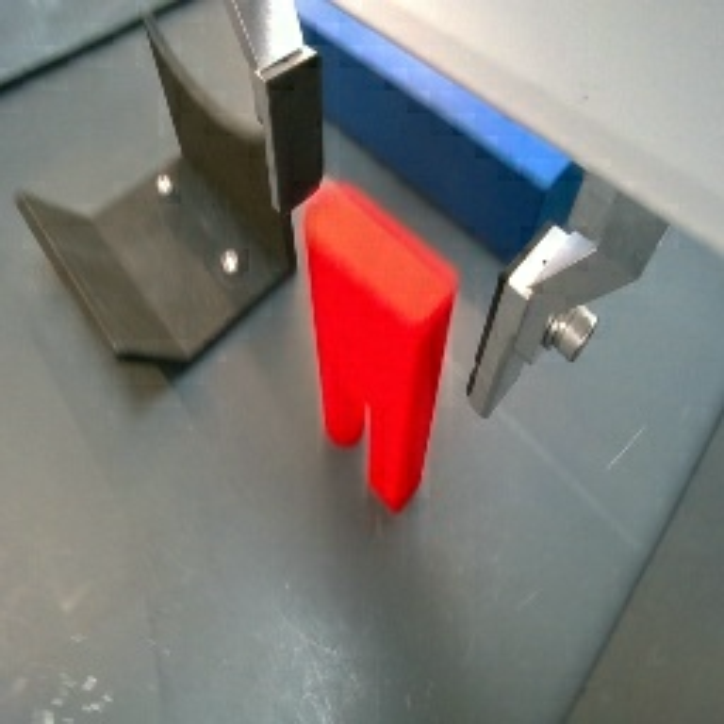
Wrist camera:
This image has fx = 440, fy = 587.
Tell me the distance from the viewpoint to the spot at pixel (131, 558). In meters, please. 0.195
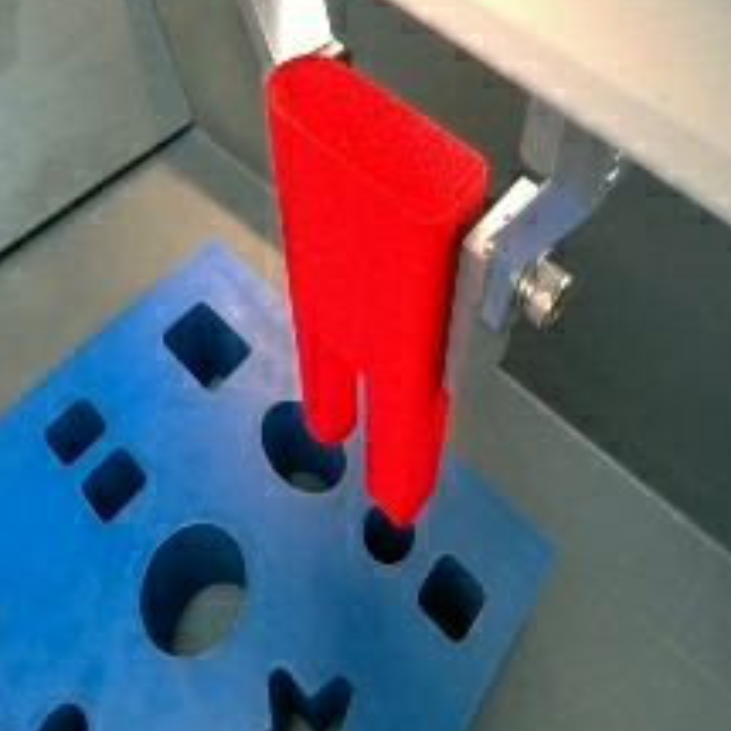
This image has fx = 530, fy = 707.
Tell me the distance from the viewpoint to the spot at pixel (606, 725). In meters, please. 0.236
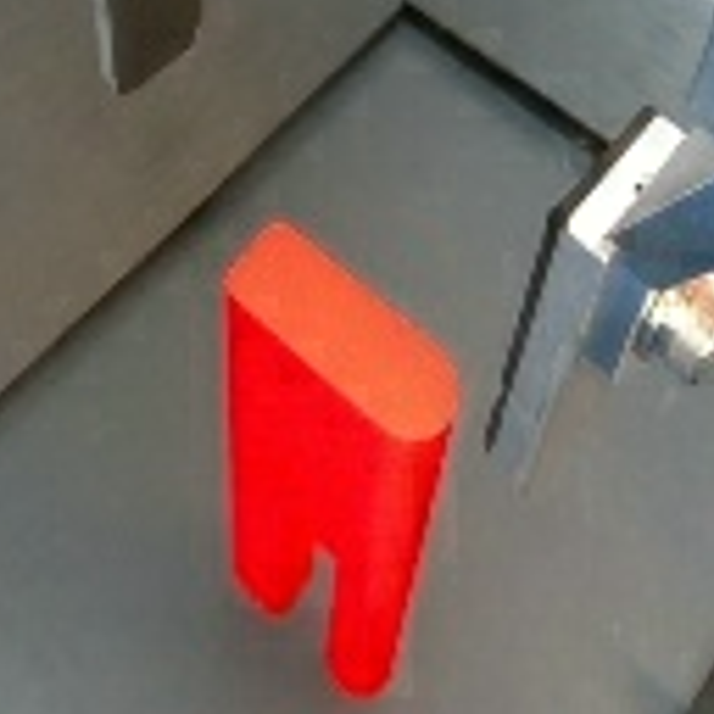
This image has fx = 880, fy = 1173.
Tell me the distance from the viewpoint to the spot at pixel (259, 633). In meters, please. 0.256
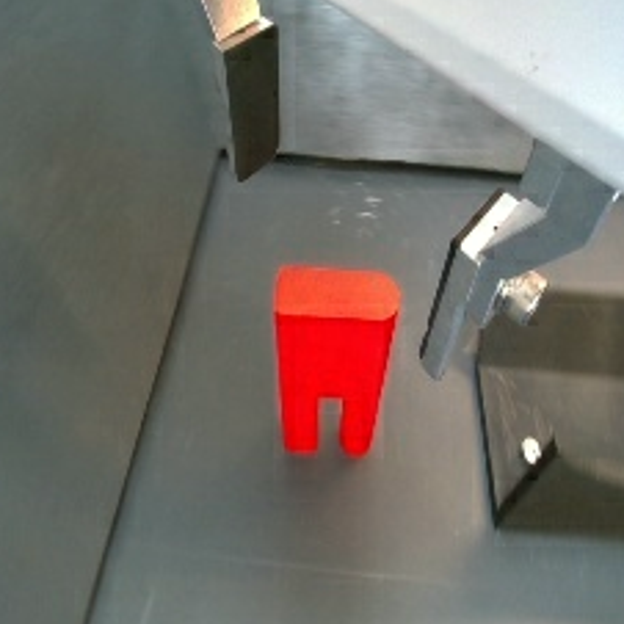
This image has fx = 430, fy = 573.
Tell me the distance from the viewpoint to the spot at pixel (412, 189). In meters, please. 0.369
